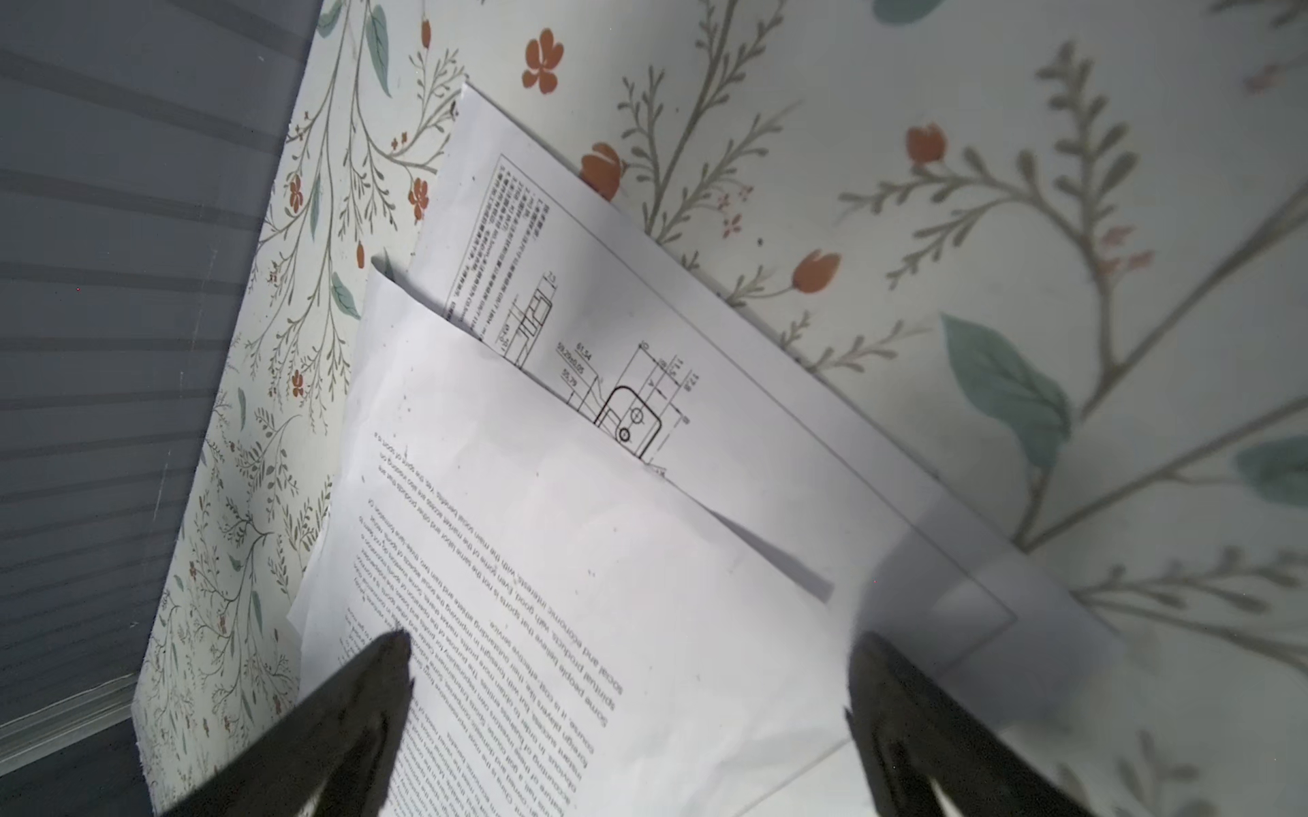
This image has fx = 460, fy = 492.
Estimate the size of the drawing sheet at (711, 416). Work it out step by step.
Actual span ~ 21.0 cm
Edge pixels: (434, 184), (1053, 702)
Span in the image = sqrt((1053 - 434)**2 + (702 - 184)**2) = 807 px
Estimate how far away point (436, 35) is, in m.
0.162
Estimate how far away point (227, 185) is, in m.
0.279
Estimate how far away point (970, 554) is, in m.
0.087
